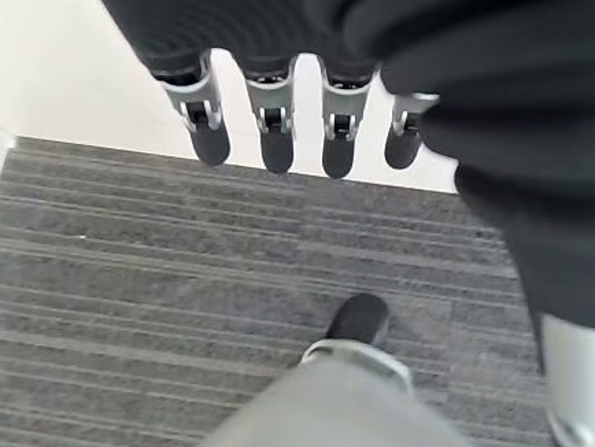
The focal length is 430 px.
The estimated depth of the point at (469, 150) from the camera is 0.066 metres.
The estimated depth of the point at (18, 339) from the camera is 0.580 metres.
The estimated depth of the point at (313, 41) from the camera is 0.085 metres.
